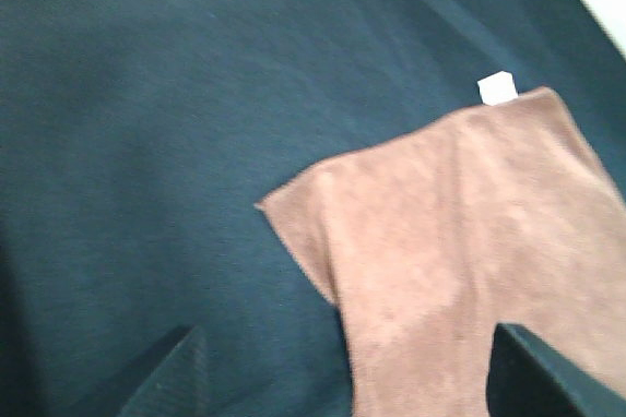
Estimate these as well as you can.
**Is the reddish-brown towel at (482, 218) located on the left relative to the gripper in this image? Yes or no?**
No.

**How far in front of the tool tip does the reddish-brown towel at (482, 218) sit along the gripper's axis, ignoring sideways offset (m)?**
Approximately 0.315 m.

